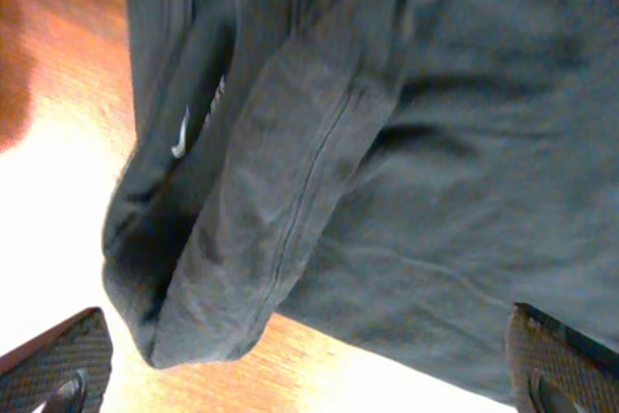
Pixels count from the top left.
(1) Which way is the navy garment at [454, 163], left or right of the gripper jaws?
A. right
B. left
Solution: A
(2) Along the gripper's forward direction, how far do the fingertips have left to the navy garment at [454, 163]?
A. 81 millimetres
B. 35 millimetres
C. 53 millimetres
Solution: A
